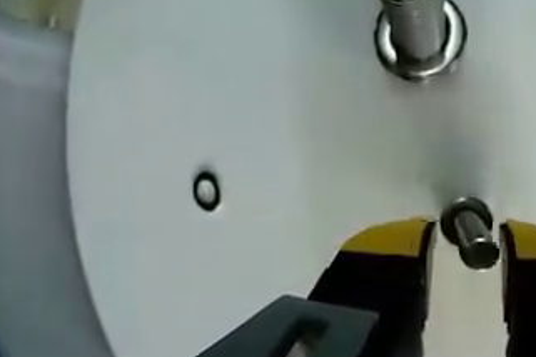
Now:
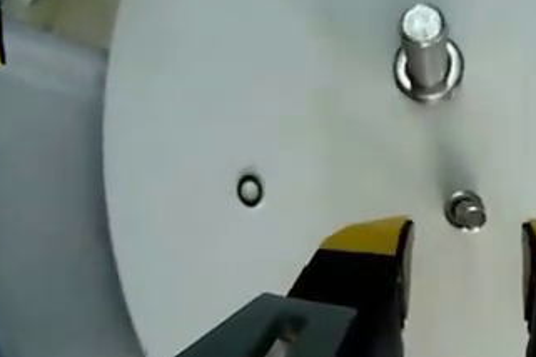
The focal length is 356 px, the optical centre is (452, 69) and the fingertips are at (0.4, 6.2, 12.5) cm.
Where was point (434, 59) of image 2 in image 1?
[428, 22]
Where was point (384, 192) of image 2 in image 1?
[366, 194]
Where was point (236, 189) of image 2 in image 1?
[192, 189]
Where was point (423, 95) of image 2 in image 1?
[414, 72]
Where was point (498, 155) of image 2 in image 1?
[503, 147]
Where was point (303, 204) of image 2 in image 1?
[270, 209]
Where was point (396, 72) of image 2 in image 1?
[378, 42]
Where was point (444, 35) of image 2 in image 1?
out of view
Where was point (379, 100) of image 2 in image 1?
[359, 80]
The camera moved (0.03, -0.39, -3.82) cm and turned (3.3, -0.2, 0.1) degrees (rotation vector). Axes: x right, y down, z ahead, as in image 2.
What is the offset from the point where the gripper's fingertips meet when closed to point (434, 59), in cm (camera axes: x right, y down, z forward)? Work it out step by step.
Same point in image 1: (428, 22)
Lens distortion: small
With the camera's turn undone = (428, 22) rotated by (-3.3, 0.2, -0.1) degrees = (429, 43)
Shift in y = 43 - 59 = -16 px
Pixels from centre = 43 - 69 = -26 px
Depth = (focal length * move down - pixels from centre * move ahead) / shift = (356 * (-0.39) - (-26) * (-3.82)) / (-16) = (-138.84 - 99.32) / (-16) = -238.16 / (-16) = 14.9 cm
Right of the camera = (x - centre x) * depth / focal length = (434 - 452) * 14.9 / 356 = -0.8 cm
Down from the camera = (y - centre y) * depth / focal length = (59 - 69) * 14.9 / 356 = -0.4 cm
Offset = (right, down, depth) - fingertips = (-0.8, -0.4, 14.9) - (0.4, 6.2, 12.5) = (-1.2, -6.6, 2.4) cm
If I closed now, would that point be between the fingertips? no
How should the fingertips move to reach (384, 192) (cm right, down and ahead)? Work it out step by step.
Same point in image 1: (366, 194)
Lens distortion: small
With the camera's turn undone = (366, 194) rotated by (-3.3, 0.2, -0.1) degrees = (366, 218)
Shift in y = 218 - 192 = 26 px
Pixels from centre = 218 - 69 = 149 px
Depth = (focal length * move down - pixels from centre * move ahead) / shift = (356 * (-0.39) - 149 * (-3.82)) / 26 = (-138.84 - (-569.18)) / 26 = 430.34 / 26 = 16.6 cm
Right of the camera: about -3.3 cm
Down from the camera: about 6.1 cm
Offset = (right, down, depth) - fingertips = (-3.3, 6.1, 16.6) - (0.4, 6.2, 12.5) = (-3.7, -0.1, 4.1) cm
If I closed now, would that point be between the fingertips? no
